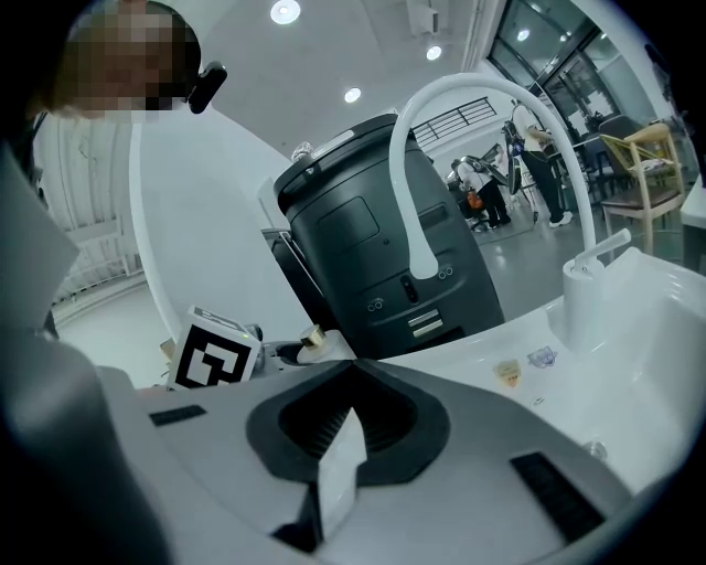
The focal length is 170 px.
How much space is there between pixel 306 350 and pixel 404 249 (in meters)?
0.365

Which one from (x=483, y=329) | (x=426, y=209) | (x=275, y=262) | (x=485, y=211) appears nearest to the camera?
(x=275, y=262)

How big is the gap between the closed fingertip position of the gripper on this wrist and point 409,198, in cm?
15.0

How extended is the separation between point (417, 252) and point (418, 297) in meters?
0.347

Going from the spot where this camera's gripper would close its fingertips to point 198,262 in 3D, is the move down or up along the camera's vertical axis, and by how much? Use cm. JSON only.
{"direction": "up", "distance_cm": 8.1}

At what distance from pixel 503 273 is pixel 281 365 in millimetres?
2136

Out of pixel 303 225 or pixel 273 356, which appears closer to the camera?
pixel 273 356

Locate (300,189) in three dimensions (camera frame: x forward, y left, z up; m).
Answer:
(0.472, 0.164, 0.280)

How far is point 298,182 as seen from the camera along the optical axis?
1.449ft

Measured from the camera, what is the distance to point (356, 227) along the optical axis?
46.1 cm

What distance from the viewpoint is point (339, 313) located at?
563mm

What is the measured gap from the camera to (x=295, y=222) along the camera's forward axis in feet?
1.708

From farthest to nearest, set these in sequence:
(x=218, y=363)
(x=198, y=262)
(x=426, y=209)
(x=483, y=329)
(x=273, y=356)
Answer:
(x=483, y=329)
(x=426, y=209)
(x=198, y=262)
(x=273, y=356)
(x=218, y=363)

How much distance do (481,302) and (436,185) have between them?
1.291 feet

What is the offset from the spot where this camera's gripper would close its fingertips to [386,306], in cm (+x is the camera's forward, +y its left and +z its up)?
(38.8, -10.9, -3.1)

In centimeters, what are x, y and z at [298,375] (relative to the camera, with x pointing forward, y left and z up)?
(8.2, 3.0, -5.4)

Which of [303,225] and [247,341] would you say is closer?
[247,341]

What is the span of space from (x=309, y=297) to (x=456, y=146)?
5303 mm

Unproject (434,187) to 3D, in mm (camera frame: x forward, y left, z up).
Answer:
(417, -234, 264)

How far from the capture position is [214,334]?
0.353 ft

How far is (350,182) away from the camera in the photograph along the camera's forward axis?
43.9cm

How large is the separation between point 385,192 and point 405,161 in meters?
0.116

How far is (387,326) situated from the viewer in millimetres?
507

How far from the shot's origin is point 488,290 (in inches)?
18.29

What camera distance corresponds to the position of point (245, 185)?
1633 millimetres

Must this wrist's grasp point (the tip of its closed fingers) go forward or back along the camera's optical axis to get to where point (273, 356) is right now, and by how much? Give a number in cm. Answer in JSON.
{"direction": "forward", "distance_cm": 7.2}

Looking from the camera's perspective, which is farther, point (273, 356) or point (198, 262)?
point (198, 262)
